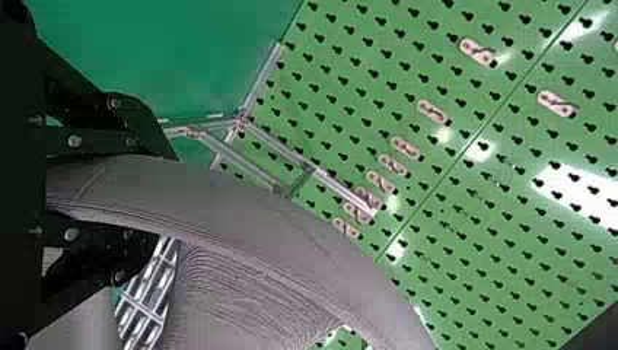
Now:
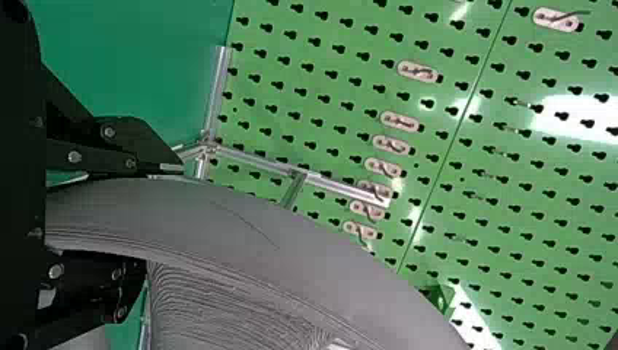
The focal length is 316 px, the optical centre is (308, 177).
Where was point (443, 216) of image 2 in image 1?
[418, 236]
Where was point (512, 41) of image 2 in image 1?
[515, 110]
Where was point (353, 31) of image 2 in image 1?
[389, 63]
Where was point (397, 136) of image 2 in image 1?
[399, 159]
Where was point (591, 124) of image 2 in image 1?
[559, 196]
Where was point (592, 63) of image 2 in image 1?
[574, 147]
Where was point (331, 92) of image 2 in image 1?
[356, 107]
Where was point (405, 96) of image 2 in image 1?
[416, 129]
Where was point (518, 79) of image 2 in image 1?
[511, 142]
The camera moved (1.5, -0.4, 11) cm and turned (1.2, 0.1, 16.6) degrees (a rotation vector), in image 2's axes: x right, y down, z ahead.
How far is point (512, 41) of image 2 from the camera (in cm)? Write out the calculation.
Match in image 1: (515, 110)
Lens distortion: small
Corrected for the turn = (515, 110) rotated by (-1.2, -0.1, -16.6) degrees = (486, 61)
Shift in x = 486 - 512 = -26 px
Pixels from centre = 486 - 308 = 178 px
Depth = (focal length * move right - pixels from centre * move ahead) / shift = (316 * 1.5 - 178 * 11) / (-26) = (474 - 1958) / (-26) = -1484 / (-26) = 57.1 cm
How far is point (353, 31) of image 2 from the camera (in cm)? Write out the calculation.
Match in image 1: (389, 63)
Lens distortion: small
Corrected for the turn = (389, 63) rotated by (-1.2, -0.1, -16.6) degrees = (353, 52)
Shift in y = 52 - 31 = 21 px
Pixels from centre = 52 - 177 = -125 px
Depth = (focal length * move down - pixels from centre * move ahead) / shift = (316 * (-0.4) - (-125) * 11) / 21 = (-126.4 - (-1375)) / 21 = 1248.6 / 21 = 59.5 cm
